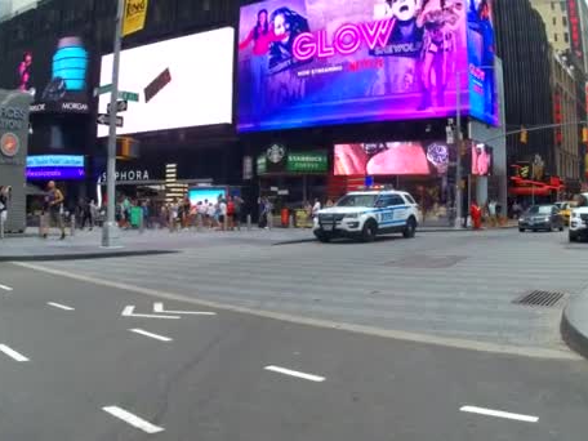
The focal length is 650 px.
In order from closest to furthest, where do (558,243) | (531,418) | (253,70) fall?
(531,418) → (558,243) → (253,70)

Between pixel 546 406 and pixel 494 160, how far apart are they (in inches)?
1799

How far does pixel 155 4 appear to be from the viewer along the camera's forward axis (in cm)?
5467

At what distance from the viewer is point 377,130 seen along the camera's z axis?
42.9 m

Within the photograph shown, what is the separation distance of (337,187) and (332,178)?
767 millimetres

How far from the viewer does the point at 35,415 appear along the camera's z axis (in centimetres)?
460

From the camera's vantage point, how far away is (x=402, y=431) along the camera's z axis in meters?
4.30

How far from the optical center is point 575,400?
4970mm

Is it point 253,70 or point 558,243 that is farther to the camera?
point 253,70

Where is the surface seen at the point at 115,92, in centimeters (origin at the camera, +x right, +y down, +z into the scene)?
(-518, -372, 1888)

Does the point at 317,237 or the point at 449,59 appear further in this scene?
the point at 449,59

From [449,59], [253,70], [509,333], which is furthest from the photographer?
[253,70]

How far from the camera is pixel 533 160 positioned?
58.4 metres

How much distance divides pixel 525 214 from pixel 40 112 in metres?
44.0

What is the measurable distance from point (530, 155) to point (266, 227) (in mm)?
31476

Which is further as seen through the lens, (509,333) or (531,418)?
(509,333)

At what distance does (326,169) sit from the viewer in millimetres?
43851

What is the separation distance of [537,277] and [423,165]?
2900cm

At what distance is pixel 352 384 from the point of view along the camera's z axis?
5.46 m

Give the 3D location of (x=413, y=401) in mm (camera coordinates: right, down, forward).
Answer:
(920, 1397, 4989)

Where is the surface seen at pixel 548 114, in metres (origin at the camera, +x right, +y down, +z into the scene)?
(26.19, -10.94, 66.38)

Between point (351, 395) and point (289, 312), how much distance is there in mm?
4172

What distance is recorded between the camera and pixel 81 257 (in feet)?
56.4
